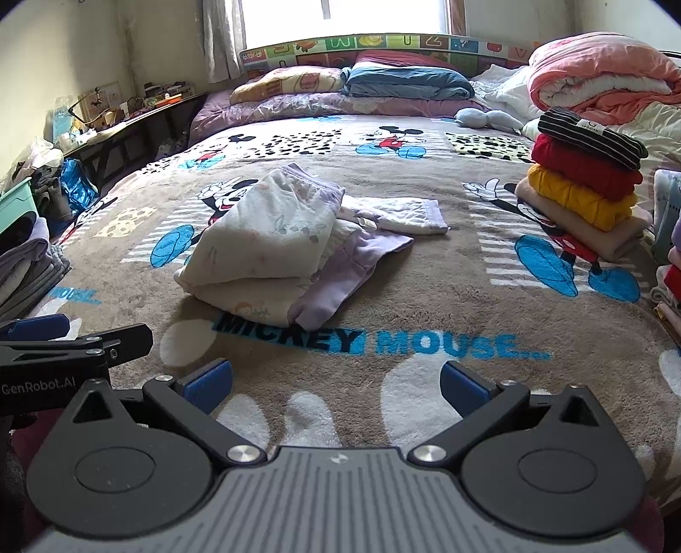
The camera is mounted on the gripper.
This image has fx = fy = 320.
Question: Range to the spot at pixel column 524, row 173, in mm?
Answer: 626

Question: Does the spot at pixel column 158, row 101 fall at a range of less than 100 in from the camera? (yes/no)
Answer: yes

